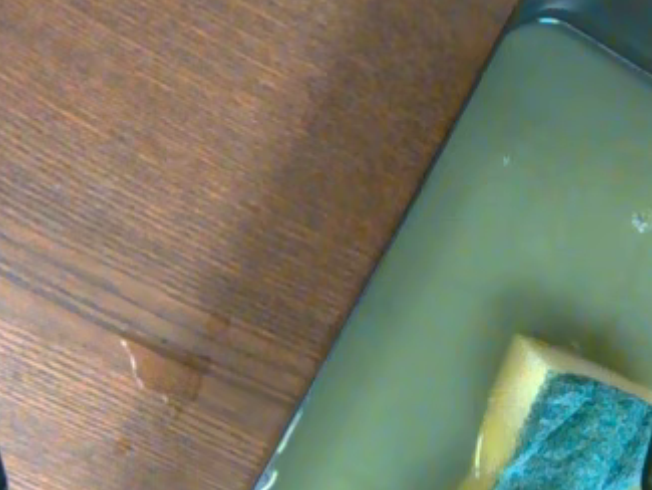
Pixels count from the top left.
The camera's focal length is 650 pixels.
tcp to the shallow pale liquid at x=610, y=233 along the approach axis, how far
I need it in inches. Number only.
5.3

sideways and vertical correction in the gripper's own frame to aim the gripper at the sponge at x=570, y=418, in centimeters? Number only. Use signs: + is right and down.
7.6, 7.2

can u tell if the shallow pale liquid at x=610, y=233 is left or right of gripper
right

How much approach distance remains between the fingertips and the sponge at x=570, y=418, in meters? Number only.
0.086

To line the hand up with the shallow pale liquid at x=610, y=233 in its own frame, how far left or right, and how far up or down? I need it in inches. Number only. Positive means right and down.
3.9, 1.2

